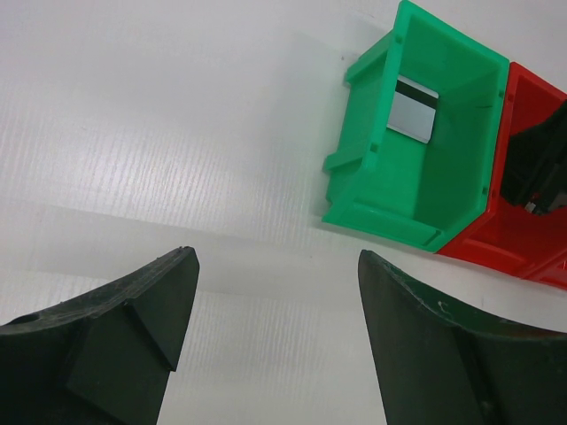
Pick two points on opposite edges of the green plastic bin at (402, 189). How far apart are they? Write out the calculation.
True span ≈ 18.6 cm
Edges: (392, 239), (444, 23)
Span in pixels = √((444 − 392)² + (239 − 23)²) = 222 px
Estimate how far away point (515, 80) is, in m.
0.306
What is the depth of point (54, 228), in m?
0.254
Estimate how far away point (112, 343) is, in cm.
7.9
